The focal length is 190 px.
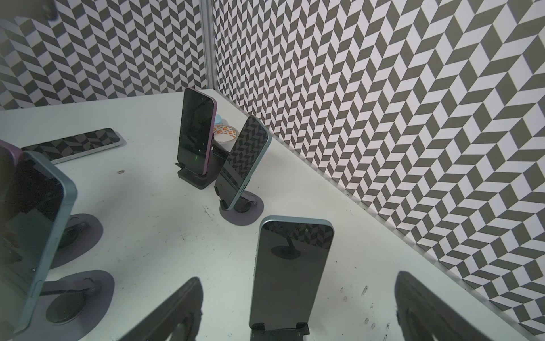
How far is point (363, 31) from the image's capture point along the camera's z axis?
35.1 cm

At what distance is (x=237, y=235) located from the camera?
1.140 ft

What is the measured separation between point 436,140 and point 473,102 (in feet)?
0.227

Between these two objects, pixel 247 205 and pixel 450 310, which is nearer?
pixel 450 310

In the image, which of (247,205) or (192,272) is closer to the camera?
(192,272)

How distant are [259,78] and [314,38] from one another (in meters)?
0.216

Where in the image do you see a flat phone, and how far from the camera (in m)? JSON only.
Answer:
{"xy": [74, 144], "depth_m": 0.403}

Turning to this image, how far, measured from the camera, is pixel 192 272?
29.0 centimetres

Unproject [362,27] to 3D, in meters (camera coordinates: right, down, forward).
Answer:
(0.133, -0.262, 0.351)

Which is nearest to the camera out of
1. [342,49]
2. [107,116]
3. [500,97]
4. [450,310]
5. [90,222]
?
[450,310]

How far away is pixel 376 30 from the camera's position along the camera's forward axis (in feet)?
1.108

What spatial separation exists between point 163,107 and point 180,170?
335mm

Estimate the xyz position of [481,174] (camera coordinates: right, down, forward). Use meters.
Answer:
(0.306, -0.005, 0.302)

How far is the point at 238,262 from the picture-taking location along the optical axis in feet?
1.029

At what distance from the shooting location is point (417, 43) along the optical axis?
12.03 inches

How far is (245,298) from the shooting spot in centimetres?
28.0

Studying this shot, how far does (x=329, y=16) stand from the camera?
0.381 meters

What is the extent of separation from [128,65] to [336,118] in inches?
25.81

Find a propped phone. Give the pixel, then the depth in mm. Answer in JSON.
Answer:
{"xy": [196, 133], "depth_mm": 355}
